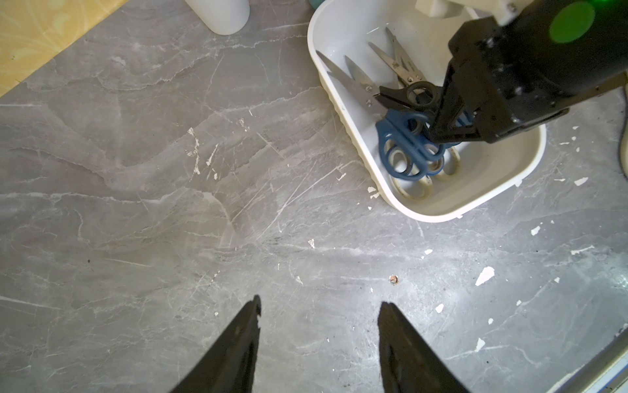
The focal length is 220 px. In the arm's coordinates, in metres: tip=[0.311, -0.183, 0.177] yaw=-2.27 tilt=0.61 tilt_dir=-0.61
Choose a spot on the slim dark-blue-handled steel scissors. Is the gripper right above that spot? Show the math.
Slim dark-blue-handled steel scissors: at (395, 124)
Going straight down, the gripper lands at: (323, 257)
Error right in the picture ≈ 0.081 m
Error up in the picture ≈ 0.137 m
Picture right, in the arm's axes = (cos(yaw), sin(yaw)) = (cos(-2.27), sin(-2.27)) = (-0.644, -0.765)
Picture up, in the arm's axes = (-sin(yaw), cos(yaw)) = (0.765, -0.644)
Move = error right * picture right + error up * picture up = 0.081 * (-0.644, -0.765) + 0.137 * (0.765, -0.644) = (0.053, -0.150) m
Goal = tip + move = (0.311, -0.183) + (0.053, -0.150) = (0.364, -0.333) m
Distance to move = sqrt(0.053^2 + (-0.150)^2) = 0.159 m
Lined up (within 0.02 m)? 0.159 >= 0.02, so no
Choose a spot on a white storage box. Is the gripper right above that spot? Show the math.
White storage box: at (347, 23)
Going straight down, the gripper lands at: (323, 257)
Error right in the picture ≈ 0.032 m
Error up in the picture ≈ 0.262 m
Picture right, in the arm's axes = (cos(yaw), sin(yaw)) = (cos(-2.27), sin(-2.27)) = (-0.644, -0.765)
Picture up, in the arm's axes = (-sin(yaw), cos(yaw)) = (0.765, -0.644)
Move = error right * picture right + error up * picture up = 0.032 * (-0.644, -0.765) + 0.262 * (0.765, -0.644) = (0.180, -0.193) m
Goal = tip + move = (0.311, -0.183) + (0.180, -0.193) = (0.491, -0.376) m
Distance to move = sqrt(0.180^2 + (-0.193)^2) = 0.264 m
Lined up (within 0.02 m)? 0.264 >= 0.02, so no
